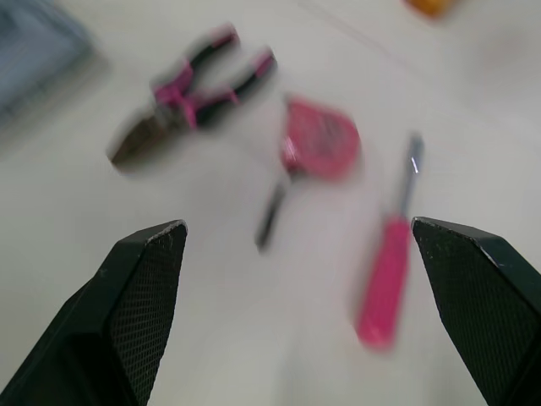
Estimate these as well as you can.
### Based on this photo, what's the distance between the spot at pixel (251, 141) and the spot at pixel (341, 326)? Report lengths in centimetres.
around 13.5 centimetres

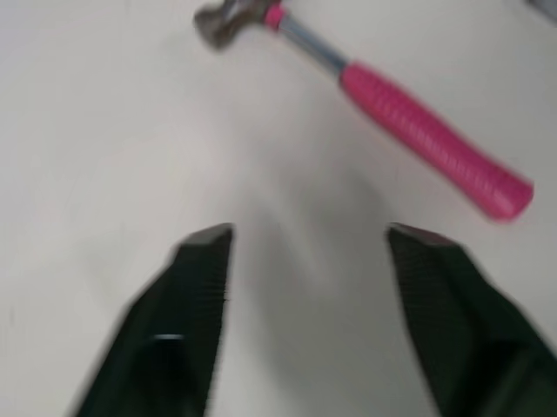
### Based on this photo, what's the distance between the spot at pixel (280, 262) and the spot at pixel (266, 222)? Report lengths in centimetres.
around 1.9 centimetres

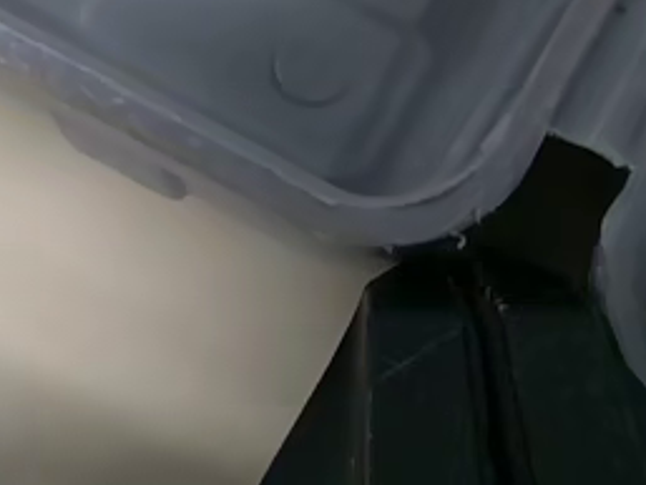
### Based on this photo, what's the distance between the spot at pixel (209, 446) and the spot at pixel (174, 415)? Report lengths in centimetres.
around 0.4 centimetres

